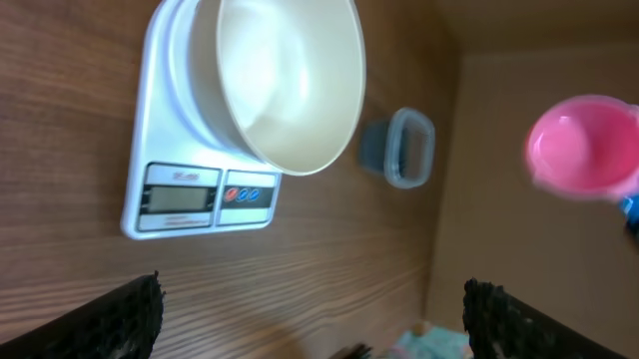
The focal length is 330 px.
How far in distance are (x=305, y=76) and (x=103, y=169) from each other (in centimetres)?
19.4

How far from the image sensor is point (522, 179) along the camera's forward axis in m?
0.825

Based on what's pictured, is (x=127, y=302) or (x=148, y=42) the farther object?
(x=148, y=42)

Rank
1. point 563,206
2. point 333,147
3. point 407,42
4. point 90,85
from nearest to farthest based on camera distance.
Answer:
1. point 90,85
2. point 333,147
3. point 407,42
4. point 563,206

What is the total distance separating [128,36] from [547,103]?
926mm

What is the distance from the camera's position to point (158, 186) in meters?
0.248

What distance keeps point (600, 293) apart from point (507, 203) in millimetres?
268

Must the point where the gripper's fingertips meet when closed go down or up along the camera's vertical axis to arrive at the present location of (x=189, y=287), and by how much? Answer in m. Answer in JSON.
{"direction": "down", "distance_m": 0.068}

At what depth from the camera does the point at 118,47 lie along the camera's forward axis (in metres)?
0.232

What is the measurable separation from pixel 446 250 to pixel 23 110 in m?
0.921

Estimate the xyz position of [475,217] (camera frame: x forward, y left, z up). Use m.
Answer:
(0.874, -0.422, -0.101)

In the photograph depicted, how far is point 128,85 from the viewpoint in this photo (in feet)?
0.789

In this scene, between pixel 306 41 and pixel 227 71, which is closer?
pixel 227 71

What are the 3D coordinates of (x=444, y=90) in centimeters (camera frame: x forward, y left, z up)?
(83.5, -32.2, 23.4)

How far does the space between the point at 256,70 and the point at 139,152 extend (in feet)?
0.398

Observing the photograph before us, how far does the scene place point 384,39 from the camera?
551 millimetres

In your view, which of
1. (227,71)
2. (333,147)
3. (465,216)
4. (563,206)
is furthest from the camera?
(465,216)

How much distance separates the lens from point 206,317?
1.068ft

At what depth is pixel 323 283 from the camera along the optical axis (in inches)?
19.39

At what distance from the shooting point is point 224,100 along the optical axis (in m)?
0.194

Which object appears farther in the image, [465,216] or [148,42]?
[465,216]

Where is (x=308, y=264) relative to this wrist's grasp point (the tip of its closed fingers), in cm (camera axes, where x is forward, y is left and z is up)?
(35.8, 1.6, -8.4)

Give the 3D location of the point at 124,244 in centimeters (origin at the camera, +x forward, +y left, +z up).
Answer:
(25.3, 15.4, -5.1)

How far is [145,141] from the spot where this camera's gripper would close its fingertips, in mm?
198

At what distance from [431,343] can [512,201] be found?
5.015ft

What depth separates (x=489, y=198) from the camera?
86.0 cm

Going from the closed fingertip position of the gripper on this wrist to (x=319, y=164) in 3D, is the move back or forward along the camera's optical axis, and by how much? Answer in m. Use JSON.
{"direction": "forward", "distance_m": 0.181}
